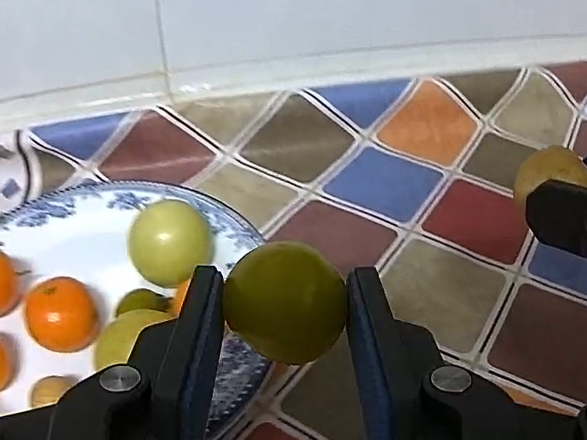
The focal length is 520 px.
Which way should the blue-patterned plate @ (70, 232) be pushed to move it toward the middle of the photo, right or left?
right

Sweeping sideways from the photo's centre, which direction gets you to the blue-patterned plate @ (70, 232) before you hit the edge, right or left?
left

